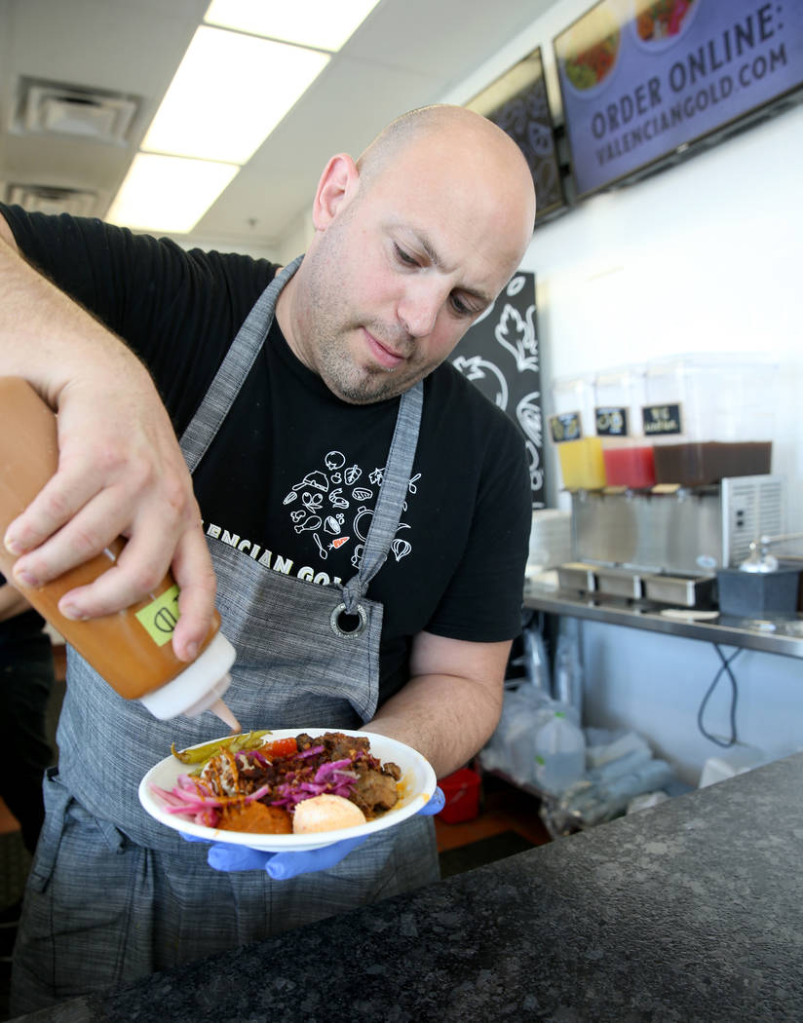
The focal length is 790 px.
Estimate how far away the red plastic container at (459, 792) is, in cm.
332.2
